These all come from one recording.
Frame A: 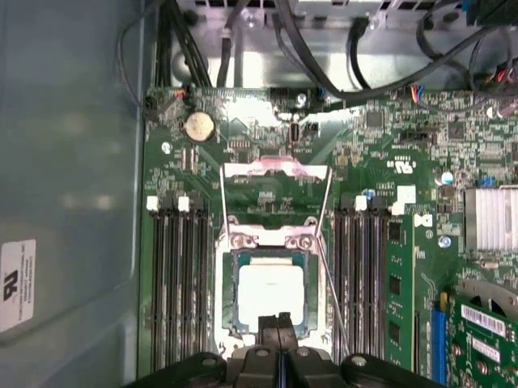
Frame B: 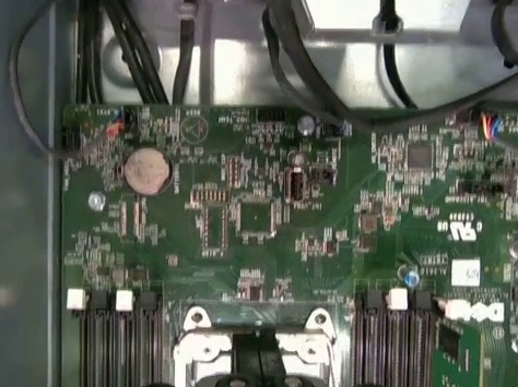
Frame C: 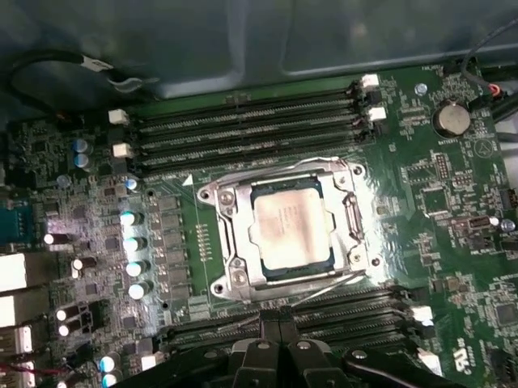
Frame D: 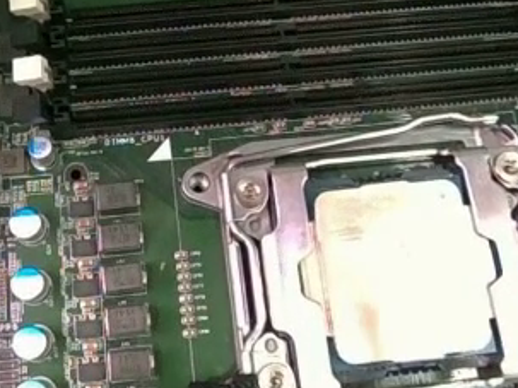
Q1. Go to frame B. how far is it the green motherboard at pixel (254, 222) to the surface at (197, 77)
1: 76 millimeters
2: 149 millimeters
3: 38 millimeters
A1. 1

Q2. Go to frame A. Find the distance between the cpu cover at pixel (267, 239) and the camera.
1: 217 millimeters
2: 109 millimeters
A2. 1

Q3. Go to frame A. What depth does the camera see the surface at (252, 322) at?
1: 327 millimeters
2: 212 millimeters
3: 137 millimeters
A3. 2

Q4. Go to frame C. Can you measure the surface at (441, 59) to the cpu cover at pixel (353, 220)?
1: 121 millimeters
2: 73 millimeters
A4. 1

